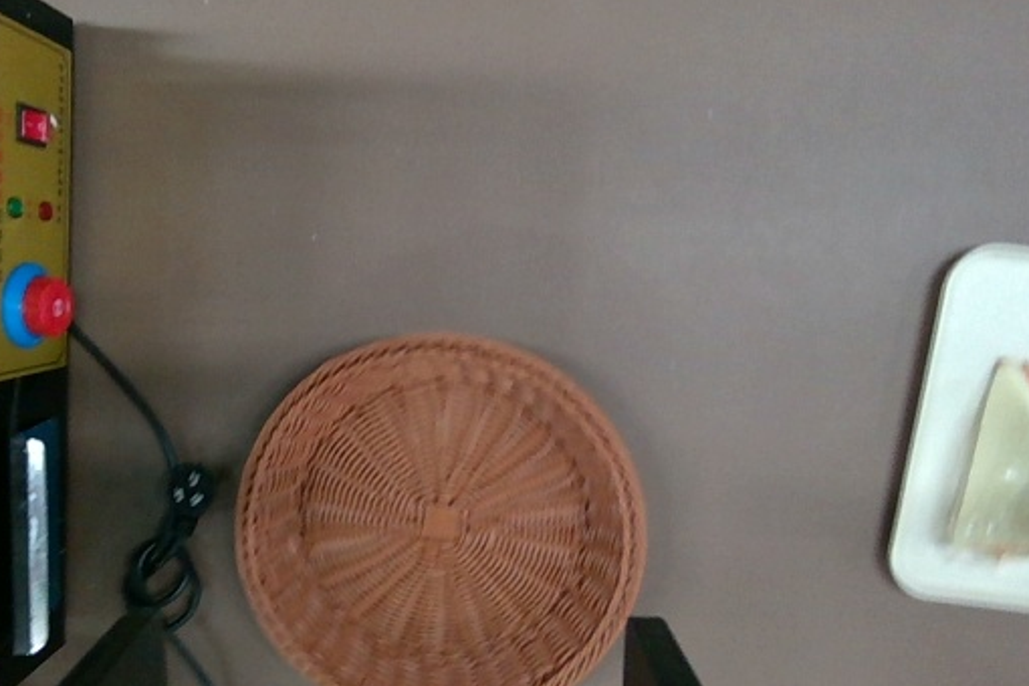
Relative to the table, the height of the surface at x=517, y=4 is 0.0 cm.
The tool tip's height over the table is 43.5 cm.
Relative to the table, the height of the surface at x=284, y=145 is 0.0 cm.
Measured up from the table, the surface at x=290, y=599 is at 3.6 cm.
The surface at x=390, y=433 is 1.5 cm above the table.
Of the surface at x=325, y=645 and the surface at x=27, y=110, the surface at x=27, y=110 is higher.
